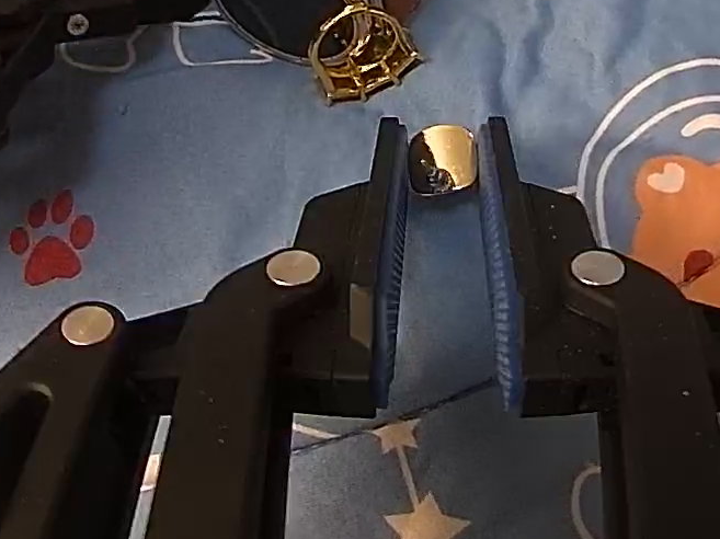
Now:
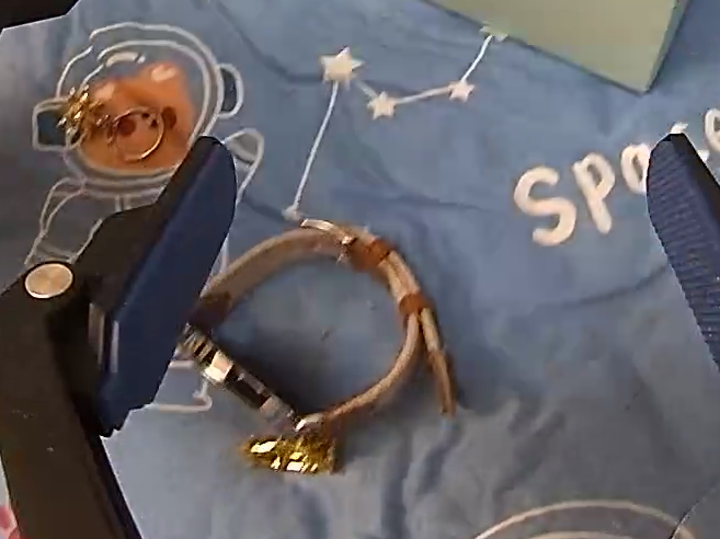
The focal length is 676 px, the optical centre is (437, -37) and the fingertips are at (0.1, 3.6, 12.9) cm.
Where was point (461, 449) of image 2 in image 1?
[557, 31]
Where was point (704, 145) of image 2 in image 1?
out of view
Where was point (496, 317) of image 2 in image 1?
out of view
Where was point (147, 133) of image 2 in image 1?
out of view
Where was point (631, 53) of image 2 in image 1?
out of view
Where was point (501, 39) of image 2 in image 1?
out of view
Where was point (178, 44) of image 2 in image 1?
out of view
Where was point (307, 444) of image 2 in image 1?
[383, 51]
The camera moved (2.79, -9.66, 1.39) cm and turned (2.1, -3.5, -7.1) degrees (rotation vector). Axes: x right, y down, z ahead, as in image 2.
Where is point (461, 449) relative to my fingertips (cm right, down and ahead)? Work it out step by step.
Same point in image 1: (557, 31)
Lens distortion: too large to triangulate
Depth ≈ 13.5 cm
Right of the camera ≈ 0.6 cm
Down from the camera ≈ 12.0 cm
From the fingertips = (right, down, depth) - fingertips = (0.6, 12.0, 13.5) - (0.1, 3.6, 12.9) = (0.5, 8.4, 0.6) cm
Between the fingers? no
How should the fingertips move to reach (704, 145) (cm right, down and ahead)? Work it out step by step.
Same point in image 1: out of view, so can't triangulate
Depth ≈ 18.6 cm
Right of the camera ≈ 8.0 cm
Down from the camera ≈ 5.5 cm
From the fingertips = (right, down, depth) - fingertips = (8.0, 5.5, 18.6) - (0.1, 3.6, 12.9) = (7.9, 1.9, 5.7) cm
Between the fingers? no
